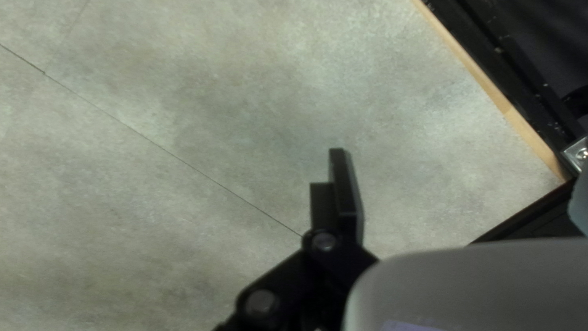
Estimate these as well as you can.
Estimate the true distance between the spot at x=547, y=47 and the spot at x=151, y=59.
A) 221 mm
B) 452 mm
C) 1893 mm
D) 925 mm
Answer:
D
Estimate, in the real 3D scene, the distance from the spot at x=514, y=99 to the spot at x=456, y=273.
A) 136 mm
B) 205 mm
C) 307 mm
Answer:
B
Which object, the spot at x=434, y=190 or the spot at x=151, y=59, has more distance to the camera?
A) the spot at x=434, y=190
B) the spot at x=151, y=59
Answer:
A
What's the range from the camera to the spot at x=496, y=181?
A) 275 mm
B) 183 mm
C) 121 mm
Answer:
A
what depth is the spot at x=236, y=110 at
A) 248 mm
B) 124 mm
Answer:
A
how far apart the spot at x=434, y=190 and the spot at x=236, y=110
A) 145 mm
B) 67 mm
Answer:
A
